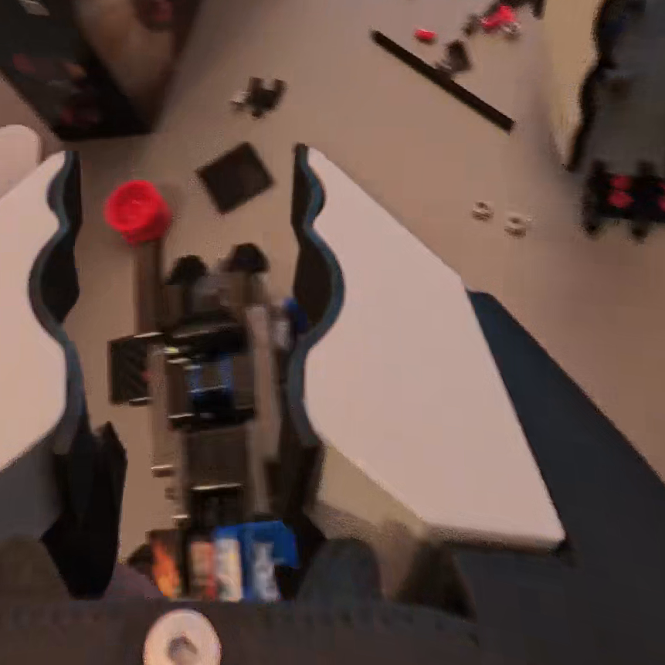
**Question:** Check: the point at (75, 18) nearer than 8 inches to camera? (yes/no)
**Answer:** no

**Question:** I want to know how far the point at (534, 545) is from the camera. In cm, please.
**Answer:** 7.1 centimetres

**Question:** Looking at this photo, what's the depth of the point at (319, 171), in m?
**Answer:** 0.120 metres

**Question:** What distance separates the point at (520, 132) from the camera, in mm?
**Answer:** 302 millimetres

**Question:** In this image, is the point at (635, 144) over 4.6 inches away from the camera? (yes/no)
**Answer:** yes

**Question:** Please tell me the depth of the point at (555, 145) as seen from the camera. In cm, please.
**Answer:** 29.7 centimetres

